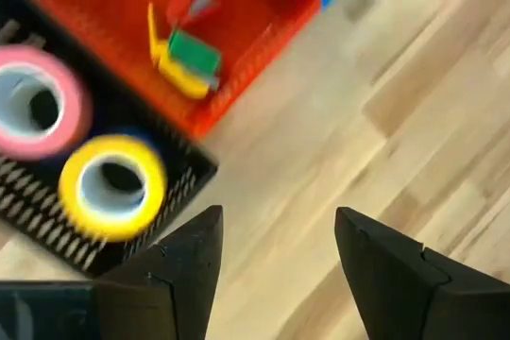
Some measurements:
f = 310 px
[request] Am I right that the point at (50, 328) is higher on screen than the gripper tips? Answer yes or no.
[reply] no
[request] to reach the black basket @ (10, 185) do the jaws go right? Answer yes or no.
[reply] no
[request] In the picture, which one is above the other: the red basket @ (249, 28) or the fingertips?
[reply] the red basket @ (249, 28)
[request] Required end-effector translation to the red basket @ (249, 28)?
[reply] left by 1 cm, up by 8 cm, forward by 16 cm
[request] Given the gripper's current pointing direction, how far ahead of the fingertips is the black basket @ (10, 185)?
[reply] ~9 cm
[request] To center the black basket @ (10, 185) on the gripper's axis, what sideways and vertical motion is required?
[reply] left by 17 cm, down by 2 cm
